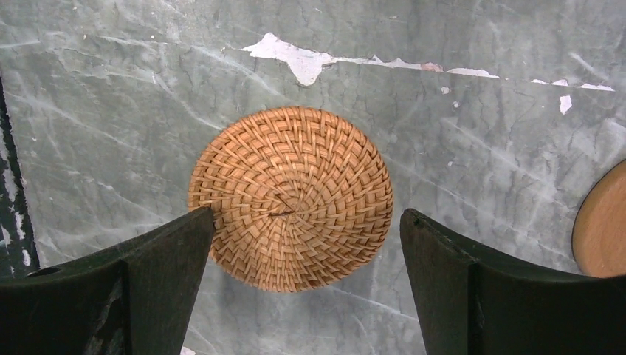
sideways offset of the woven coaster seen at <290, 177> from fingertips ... Left: 0.008 m
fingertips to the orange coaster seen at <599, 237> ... 0.157 m
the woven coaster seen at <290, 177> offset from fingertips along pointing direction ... 0.015 m
